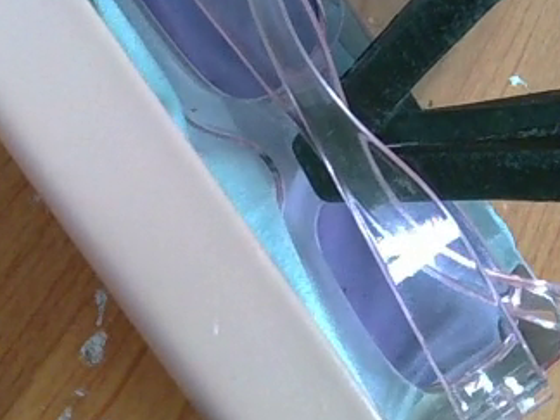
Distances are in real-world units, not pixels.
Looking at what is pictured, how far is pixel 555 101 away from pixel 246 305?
0.313 ft

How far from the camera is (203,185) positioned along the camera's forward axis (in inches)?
2.40

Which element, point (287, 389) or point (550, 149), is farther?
point (550, 149)

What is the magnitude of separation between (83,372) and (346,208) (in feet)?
0.201

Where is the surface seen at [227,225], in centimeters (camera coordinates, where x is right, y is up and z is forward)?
(-0.5, -0.1, 6.1)

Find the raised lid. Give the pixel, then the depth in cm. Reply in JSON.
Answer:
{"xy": [106, 170], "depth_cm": 5.9}

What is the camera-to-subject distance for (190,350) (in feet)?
0.199

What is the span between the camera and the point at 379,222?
0.135 meters

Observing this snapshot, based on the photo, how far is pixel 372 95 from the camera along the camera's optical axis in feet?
0.420

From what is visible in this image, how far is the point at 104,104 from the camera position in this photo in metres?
0.059

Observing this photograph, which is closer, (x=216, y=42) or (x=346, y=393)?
(x=346, y=393)

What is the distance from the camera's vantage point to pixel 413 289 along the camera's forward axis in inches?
5.61

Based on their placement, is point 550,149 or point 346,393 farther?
point 550,149

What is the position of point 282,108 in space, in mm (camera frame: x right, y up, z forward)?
(0, 21, 145)

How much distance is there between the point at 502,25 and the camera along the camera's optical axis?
22.4 centimetres

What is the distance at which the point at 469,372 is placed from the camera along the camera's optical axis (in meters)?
0.147

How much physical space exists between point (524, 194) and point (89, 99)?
0.294ft
